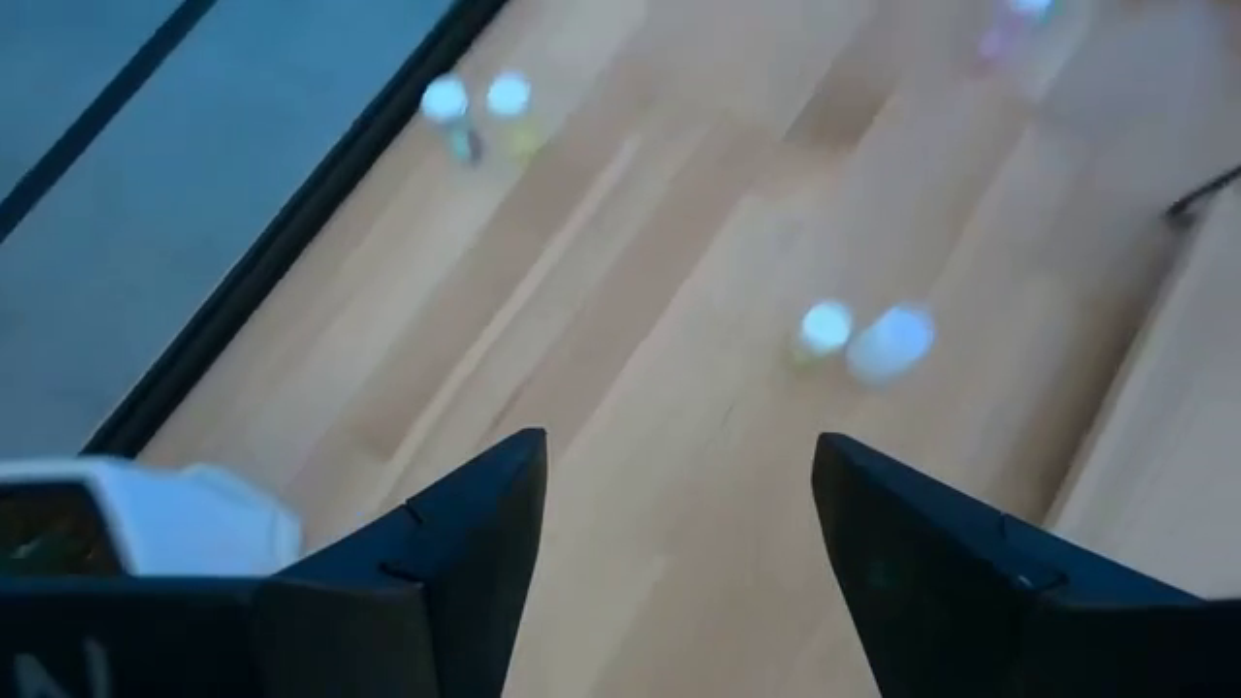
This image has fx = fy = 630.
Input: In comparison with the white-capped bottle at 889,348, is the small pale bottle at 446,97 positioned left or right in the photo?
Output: Left
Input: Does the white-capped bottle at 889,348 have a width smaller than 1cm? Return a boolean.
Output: False
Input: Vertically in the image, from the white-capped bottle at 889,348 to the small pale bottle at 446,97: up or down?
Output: Up
